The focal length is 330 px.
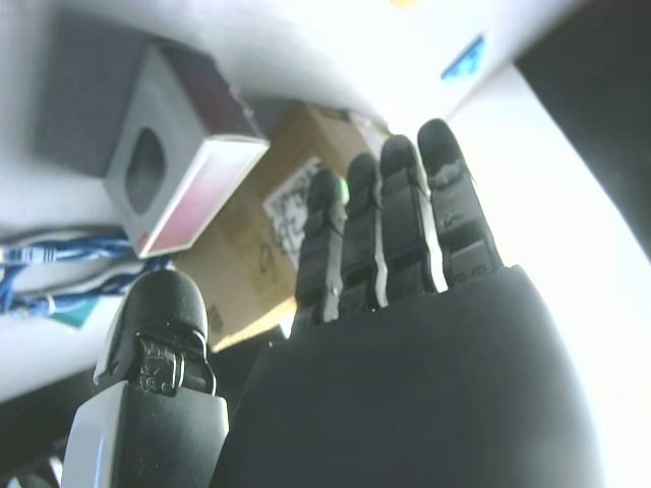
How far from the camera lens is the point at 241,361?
0.92 metres

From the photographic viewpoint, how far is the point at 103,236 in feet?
0.96
